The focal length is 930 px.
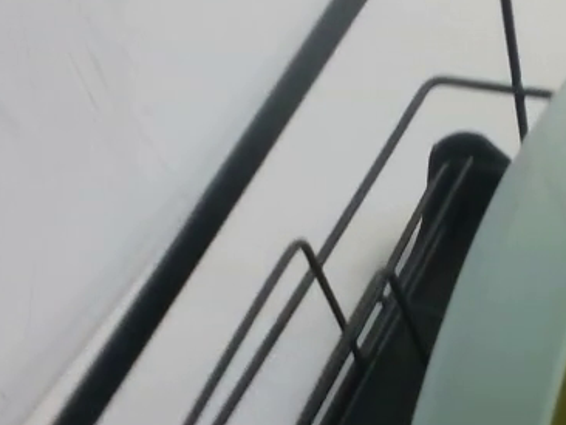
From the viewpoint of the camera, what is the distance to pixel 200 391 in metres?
0.410

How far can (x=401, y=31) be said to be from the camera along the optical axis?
0.518 meters

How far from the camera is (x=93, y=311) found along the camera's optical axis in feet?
1.503

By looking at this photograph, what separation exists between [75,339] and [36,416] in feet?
0.131

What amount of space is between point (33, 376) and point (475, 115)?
0.243 meters

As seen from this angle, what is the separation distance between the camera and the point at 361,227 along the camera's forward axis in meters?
0.436

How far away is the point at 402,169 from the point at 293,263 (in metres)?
0.070

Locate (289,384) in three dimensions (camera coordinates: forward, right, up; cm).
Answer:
(39.3, 0.3, -7.3)

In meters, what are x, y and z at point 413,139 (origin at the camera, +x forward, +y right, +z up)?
(0.461, 0.064, 0.036)

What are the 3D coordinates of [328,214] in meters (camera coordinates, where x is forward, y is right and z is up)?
(0.451, 0.022, -0.001)

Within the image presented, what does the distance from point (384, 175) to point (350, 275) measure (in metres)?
0.060

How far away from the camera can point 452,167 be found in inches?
16.52

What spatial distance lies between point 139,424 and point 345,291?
0.108 metres

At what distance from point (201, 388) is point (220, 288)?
5.5 centimetres

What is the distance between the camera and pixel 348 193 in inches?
17.88

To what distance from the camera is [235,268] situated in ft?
1.481

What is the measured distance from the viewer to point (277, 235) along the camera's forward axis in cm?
45.5

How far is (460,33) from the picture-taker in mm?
498
